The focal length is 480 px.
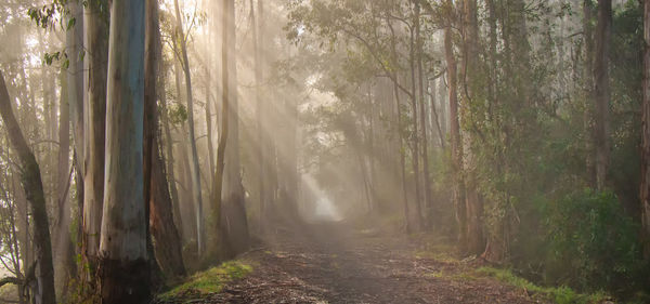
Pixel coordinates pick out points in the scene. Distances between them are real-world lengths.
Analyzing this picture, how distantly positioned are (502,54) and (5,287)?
28.7 m

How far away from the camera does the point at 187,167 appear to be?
1852 cm

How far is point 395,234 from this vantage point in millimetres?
19234

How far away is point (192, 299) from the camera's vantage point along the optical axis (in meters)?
6.47

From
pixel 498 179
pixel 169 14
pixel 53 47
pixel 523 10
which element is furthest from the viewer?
pixel 53 47

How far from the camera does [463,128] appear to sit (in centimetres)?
1150

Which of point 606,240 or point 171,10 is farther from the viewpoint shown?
point 171,10

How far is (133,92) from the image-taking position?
6.23 m

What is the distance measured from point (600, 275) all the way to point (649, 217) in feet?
4.36

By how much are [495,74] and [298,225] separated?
1603 centimetres

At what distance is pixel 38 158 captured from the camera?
20484 millimetres

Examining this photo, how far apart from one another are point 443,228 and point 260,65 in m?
13.4

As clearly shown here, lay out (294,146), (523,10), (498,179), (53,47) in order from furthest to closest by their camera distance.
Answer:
(294,146), (53,47), (523,10), (498,179)

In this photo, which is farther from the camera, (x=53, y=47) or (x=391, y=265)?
(x=53, y=47)

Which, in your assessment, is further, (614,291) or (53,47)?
(53,47)

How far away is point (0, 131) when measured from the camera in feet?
76.9

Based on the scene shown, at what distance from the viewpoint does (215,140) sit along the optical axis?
1649 inches

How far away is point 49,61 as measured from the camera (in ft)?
25.5

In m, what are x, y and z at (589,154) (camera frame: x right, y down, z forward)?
(6.60, 0.05, 12.05)

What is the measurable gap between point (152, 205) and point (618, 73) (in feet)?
48.3

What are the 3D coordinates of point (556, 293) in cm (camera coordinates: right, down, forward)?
(366, 225, 766)

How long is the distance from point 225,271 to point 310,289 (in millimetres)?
2053

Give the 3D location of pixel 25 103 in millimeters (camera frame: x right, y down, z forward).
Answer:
(-14248, -2319, 23016)
